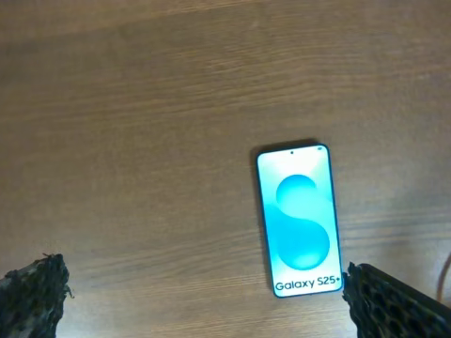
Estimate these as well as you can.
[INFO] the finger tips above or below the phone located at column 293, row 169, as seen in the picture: below
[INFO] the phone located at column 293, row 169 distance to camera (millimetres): 314
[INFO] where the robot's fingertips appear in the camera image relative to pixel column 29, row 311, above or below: above
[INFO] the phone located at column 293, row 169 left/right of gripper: right
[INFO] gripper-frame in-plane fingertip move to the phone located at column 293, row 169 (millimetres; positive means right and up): [84, -66]
